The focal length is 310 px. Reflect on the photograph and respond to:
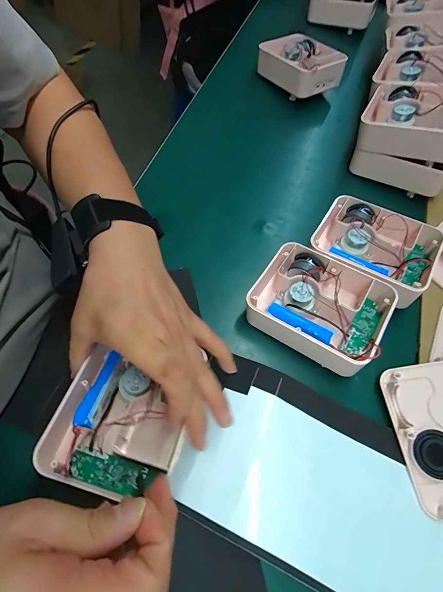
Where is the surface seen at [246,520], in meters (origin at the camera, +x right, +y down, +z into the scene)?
(0.020, 0.175, 0.242)

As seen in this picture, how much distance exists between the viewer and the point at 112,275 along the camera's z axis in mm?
232

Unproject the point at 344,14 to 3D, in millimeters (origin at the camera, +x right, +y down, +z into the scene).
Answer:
(245, -560, 617)

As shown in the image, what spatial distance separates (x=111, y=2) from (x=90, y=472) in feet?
6.484

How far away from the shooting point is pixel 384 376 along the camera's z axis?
30.8 centimetres

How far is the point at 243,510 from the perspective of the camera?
24.6 cm

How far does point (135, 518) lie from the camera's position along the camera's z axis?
17.2 centimetres

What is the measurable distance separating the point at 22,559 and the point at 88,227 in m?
0.204

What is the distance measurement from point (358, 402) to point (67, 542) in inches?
10.36

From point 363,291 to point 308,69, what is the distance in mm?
380

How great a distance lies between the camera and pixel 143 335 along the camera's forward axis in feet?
0.716

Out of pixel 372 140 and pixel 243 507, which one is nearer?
pixel 243 507

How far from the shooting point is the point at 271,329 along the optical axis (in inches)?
12.31

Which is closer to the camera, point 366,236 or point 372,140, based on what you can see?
point 366,236

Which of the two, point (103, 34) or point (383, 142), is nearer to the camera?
point (383, 142)

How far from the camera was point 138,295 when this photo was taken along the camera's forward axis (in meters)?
0.232

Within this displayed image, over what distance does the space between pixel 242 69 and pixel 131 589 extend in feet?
2.988

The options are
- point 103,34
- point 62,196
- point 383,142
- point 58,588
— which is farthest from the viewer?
point 103,34

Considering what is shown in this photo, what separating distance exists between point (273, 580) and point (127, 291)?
0.250m

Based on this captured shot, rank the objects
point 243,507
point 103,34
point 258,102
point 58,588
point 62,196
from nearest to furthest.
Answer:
point 58,588 < point 243,507 < point 62,196 < point 258,102 < point 103,34

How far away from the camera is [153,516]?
17.7cm

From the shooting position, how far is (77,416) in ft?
0.811

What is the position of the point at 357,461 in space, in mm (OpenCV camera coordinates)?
(123, 150, 280)
